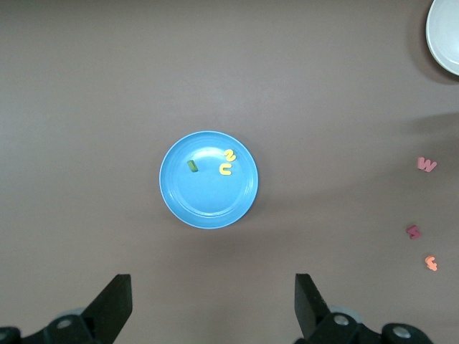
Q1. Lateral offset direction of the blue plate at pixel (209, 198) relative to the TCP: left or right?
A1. Left.

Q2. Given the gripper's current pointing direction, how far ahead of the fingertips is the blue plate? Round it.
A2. 41 cm.

